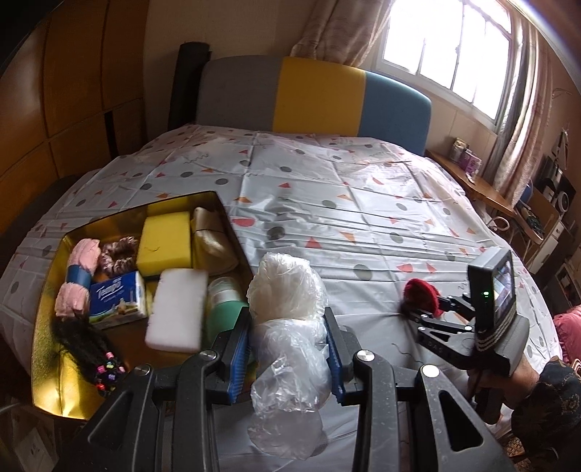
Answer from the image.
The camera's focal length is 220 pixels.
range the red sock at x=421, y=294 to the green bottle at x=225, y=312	24 centimetres
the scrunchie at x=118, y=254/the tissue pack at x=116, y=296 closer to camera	the tissue pack
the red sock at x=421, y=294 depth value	25 centimetres
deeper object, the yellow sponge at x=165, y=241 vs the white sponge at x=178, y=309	the yellow sponge
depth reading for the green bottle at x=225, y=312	19 centimetres
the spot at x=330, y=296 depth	27 centimetres
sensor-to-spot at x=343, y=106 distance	80 centimetres
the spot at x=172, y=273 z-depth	23 centimetres
